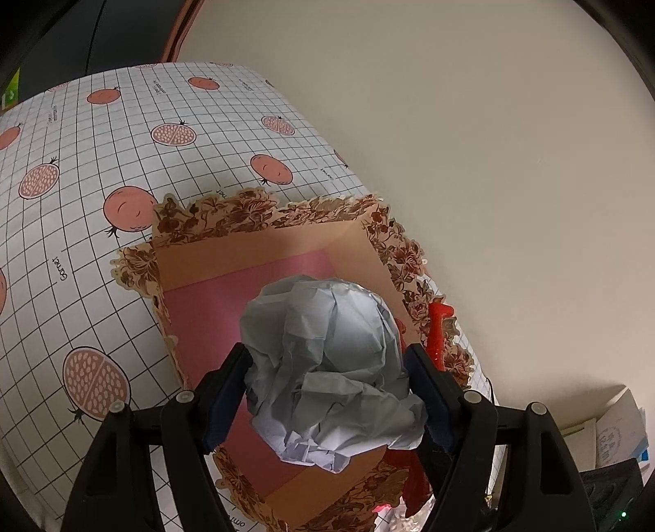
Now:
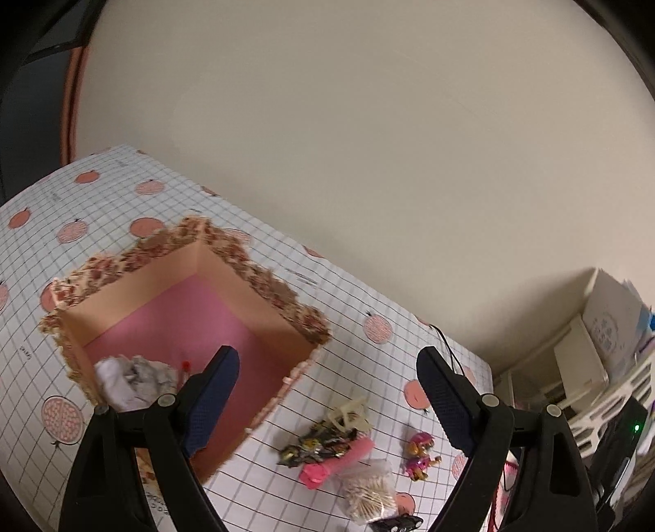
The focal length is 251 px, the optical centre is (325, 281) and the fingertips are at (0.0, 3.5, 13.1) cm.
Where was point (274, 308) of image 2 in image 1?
[418, 332]
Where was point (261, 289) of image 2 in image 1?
[415, 309]
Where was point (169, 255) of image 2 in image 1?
[321, 224]
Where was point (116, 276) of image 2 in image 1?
[258, 227]
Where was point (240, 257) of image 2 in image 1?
[409, 266]
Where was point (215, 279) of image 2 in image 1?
[349, 269]
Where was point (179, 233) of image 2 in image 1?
[351, 208]
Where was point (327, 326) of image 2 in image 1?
[468, 372]
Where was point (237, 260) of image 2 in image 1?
[402, 267]
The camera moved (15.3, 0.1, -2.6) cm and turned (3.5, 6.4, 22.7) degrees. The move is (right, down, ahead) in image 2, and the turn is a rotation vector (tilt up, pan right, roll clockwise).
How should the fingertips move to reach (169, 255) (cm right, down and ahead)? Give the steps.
Same point in image 1: (321, 224)
Lens distortion: too large to triangulate
Depth ≈ 28.2 cm
Right of the camera ≈ -20.5 cm
Down from the camera ≈ -3.4 cm
From the fingertips = (right, down, depth) - fingertips = (-20.5, -3.4, 28.2) - (0.0, 3.5, 13.1) = (-20.5, -6.9, 15.1) cm
Between the fingers? no
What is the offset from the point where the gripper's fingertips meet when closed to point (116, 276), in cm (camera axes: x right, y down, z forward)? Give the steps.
Same point in image 1: (258, 227)
Lens distortion: too large to triangulate
Depth ≈ 21.2 cm
Right of the camera ≈ -23.8 cm
Down from the camera ≈ -0.5 cm
From the fingertips = (right, down, depth) - fingertips = (-23.8, -0.5, 21.2) - (0.0, 3.5, 13.1) = (-23.8, -4.0, 8.1) cm
Between the fingers? no
